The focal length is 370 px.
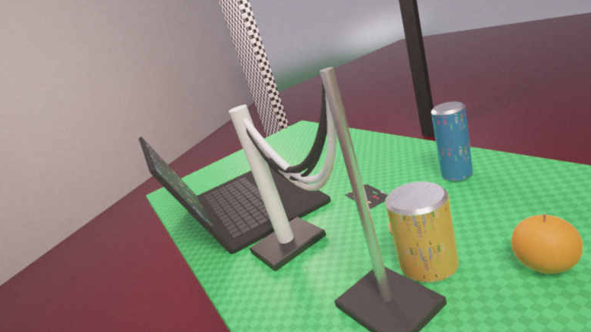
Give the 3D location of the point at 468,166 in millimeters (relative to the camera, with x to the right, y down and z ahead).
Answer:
(300, 1, 637)

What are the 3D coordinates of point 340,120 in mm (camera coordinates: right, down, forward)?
(42, -43, 348)

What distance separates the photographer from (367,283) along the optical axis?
470 mm

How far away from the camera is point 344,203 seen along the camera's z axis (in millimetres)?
700

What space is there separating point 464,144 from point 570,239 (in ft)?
0.839

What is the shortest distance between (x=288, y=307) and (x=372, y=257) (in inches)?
6.12

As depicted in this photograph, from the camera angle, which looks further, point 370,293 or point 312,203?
point 312,203

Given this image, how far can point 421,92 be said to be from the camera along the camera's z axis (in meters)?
2.262

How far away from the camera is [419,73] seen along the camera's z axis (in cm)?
220.7

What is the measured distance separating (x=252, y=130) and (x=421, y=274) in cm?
29.5

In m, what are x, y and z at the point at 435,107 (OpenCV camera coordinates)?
(0.240, -0.099, 0.631)

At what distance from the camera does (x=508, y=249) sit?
18.59 inches

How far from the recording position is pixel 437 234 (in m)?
0.428

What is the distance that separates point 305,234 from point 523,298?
316 mm

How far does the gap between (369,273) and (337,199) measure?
24.8 cm

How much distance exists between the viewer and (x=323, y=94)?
1.139ft

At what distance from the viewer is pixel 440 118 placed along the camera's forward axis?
60.9 centimetres

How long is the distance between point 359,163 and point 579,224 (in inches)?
17.11

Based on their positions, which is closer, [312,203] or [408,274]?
[408,274]

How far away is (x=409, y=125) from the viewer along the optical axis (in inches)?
104.24
